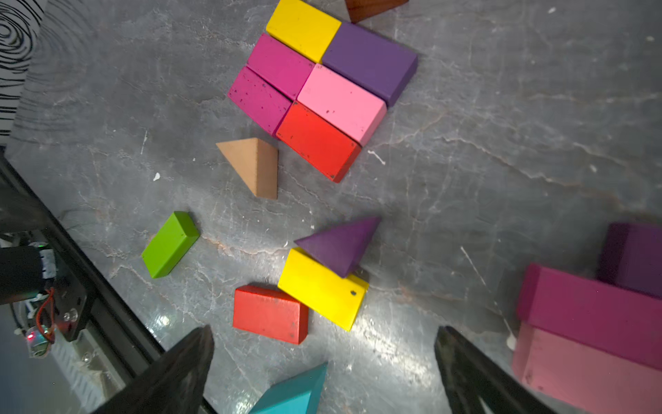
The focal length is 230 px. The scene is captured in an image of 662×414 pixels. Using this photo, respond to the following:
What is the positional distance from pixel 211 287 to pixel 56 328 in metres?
0.262

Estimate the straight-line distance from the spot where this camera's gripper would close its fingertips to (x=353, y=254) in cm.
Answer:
5.3

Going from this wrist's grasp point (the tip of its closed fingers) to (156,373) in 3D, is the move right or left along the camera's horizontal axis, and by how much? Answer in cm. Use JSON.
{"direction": "left", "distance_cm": 5.0}

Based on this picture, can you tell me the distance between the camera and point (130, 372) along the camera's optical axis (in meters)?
0.248

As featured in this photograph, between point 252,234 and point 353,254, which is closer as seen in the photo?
point 353,254

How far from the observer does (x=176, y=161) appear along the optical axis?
0.240 m

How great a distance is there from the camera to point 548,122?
132 millimetres

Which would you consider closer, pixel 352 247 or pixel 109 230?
pixel 352 247

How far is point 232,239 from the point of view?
209 mm

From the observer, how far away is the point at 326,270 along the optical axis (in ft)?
0.524

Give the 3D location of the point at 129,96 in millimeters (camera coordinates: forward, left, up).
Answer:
(272, 229, 121)

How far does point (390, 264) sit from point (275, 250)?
92 millimetres

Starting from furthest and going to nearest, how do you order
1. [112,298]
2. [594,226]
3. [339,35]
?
1. [112,298]
2. [339,35]
3. [594,226]

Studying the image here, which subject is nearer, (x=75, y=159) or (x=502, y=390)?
(x=502, y=390)

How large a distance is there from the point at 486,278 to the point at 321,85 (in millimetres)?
160

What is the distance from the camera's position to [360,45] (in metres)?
0.159

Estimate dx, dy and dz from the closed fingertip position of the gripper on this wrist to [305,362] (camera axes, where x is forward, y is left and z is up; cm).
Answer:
(8.3, 1.5, -6.1)

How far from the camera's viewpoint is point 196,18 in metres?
0.239

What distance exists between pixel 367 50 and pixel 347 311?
0.164 metres

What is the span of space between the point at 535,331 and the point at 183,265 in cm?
27.3

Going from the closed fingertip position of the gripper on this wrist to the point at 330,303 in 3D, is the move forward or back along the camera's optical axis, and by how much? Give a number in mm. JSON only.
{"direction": "forward", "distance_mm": 62}

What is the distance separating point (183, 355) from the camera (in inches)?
3.04

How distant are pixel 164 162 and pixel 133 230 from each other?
0.274ft

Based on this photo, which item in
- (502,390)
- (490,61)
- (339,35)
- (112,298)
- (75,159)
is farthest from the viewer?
(75,159)

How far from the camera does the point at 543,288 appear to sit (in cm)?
11.9

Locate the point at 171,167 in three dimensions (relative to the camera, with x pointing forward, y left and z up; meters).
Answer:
(0.242, 0.160, 0.038)

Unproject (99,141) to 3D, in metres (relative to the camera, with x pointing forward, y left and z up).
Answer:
(0.290, 0.283, 0.075)
